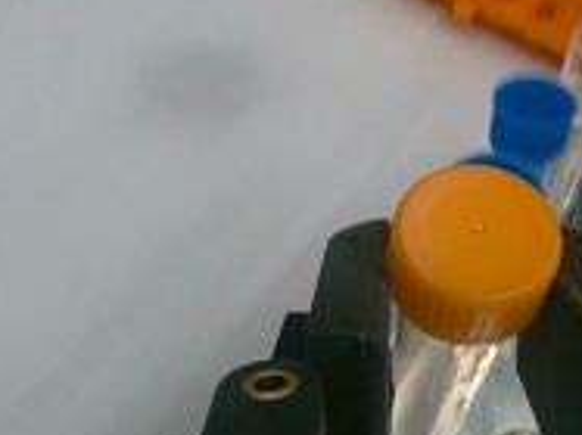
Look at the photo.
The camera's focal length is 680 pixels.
Q1. Camera-to-orange-capped tube near (468, 281) range in metres? Round it.
A1. Maybe 0.08 m.

Q2. Does pixel (206, 234) appear closer to the camera than pixel (194, 41) in this picture?
A2. yes

Q3. Which is farther from the spot the photo was taken from, pixel (493, 259) or pixel (185, 268)?
A3. Pixel (185, 268).

